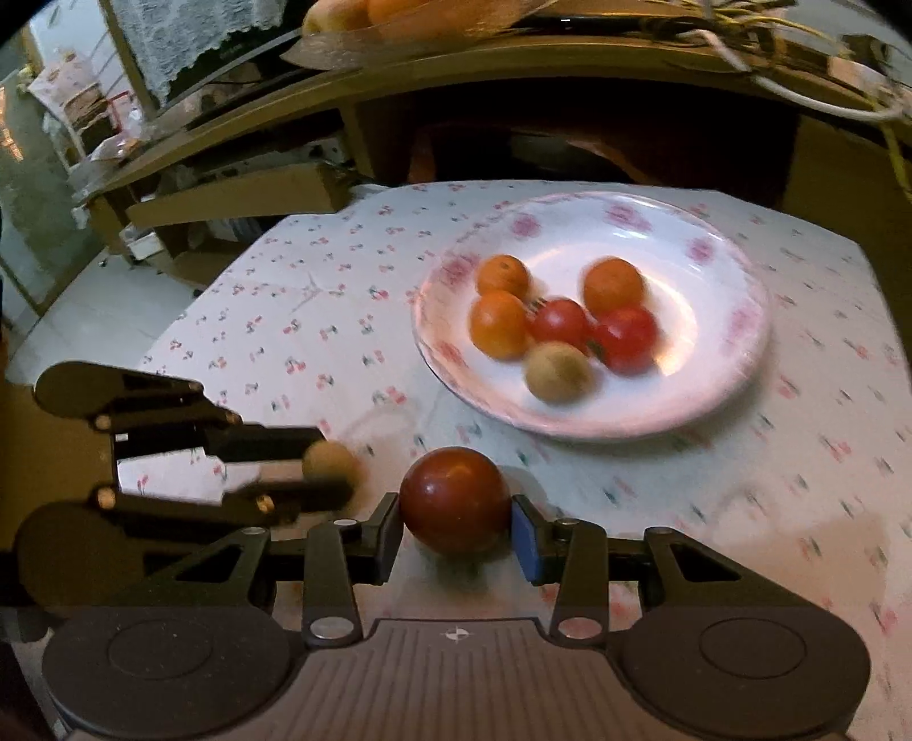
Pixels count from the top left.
<question>Judging by the image, how wide do you think the dark red fruit seen at (x=454, y=499) is, in mm? Number only.</question>
<answer>37</answer>
<question>how far away is the dark red fruit seen at (x=454, y=499) from the camera in this shot
Use mm. Number only.</question>
<answer>127</answer>
